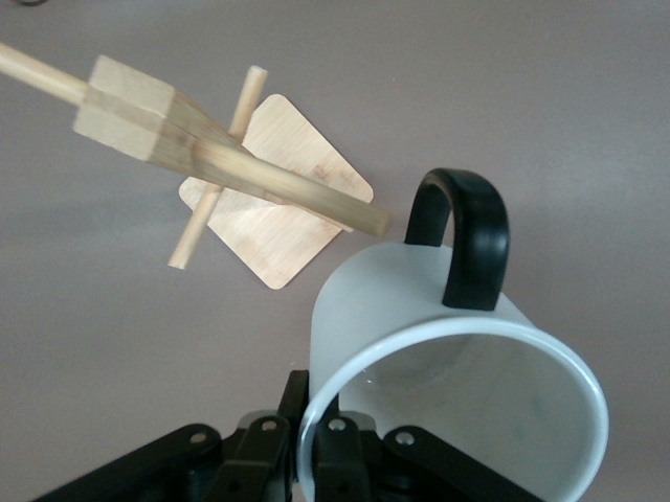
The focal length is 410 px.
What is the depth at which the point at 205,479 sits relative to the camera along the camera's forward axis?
107mm

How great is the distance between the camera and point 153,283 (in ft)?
1.54

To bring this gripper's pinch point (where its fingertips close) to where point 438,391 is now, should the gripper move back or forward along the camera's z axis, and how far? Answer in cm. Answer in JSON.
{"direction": "forward", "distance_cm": 3.6}

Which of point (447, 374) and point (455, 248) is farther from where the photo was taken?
point (447, 374)

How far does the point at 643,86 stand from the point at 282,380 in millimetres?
536

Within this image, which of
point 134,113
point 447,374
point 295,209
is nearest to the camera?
point 134,113

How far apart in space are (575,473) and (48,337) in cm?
54.0

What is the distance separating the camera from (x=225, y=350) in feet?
1.56

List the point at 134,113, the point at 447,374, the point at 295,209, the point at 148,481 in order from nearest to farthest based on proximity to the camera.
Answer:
1. the point at 148,481
2. the point at 134,113
3. the point at 447,374
4. the point at 295,209

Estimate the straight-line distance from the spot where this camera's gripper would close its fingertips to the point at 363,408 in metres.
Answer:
0.04

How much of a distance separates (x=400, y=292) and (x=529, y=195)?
39.7cm

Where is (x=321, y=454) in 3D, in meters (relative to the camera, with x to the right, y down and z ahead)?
(-0.004, 0.052, 0.105)

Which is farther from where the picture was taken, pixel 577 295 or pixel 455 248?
pixel 577 295

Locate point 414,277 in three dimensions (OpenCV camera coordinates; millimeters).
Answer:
(26, 8, 141)

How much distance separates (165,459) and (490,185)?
11.5 cm

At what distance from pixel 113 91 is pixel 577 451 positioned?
7.20 inches

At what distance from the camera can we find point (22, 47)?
451mm

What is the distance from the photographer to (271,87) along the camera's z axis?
0.46 metres

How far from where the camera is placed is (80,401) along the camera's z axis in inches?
18.79

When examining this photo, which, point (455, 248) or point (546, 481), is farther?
point (546, 481)

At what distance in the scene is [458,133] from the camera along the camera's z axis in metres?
0.46

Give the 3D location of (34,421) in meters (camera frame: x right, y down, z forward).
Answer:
(-0.362, 0.198, 0.478)

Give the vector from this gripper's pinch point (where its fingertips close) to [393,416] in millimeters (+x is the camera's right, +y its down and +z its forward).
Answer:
(37, 17, 33)

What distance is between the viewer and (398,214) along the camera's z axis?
466 mm

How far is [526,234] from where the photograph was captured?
469 mm

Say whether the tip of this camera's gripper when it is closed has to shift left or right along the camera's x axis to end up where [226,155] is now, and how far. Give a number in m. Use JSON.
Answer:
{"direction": "left", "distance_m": 0.031}

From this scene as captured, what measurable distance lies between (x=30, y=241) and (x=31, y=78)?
43.1 cm
